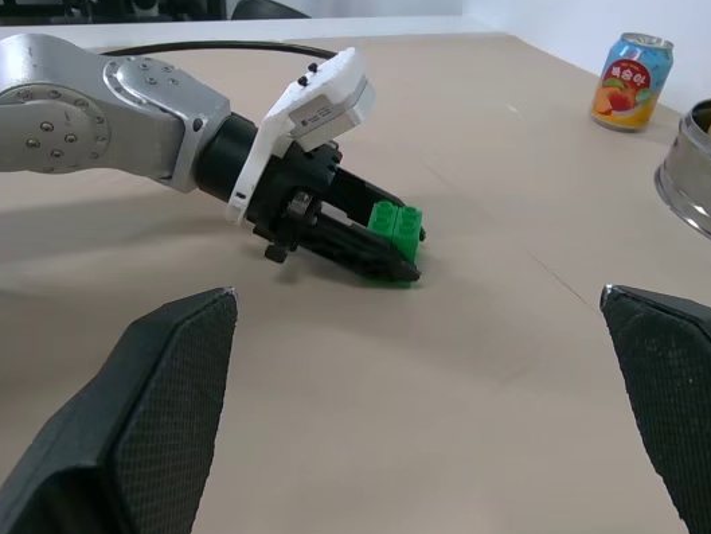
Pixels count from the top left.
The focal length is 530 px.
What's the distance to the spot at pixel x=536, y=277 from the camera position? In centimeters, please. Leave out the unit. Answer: 33.3
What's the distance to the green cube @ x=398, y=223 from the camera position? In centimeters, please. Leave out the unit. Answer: 30.5
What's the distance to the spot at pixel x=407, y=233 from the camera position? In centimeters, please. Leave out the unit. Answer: 30.2
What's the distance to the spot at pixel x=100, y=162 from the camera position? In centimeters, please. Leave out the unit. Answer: 27.1
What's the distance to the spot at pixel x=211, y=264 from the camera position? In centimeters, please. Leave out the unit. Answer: 31.4
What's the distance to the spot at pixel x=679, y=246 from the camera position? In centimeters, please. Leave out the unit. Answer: 37.9
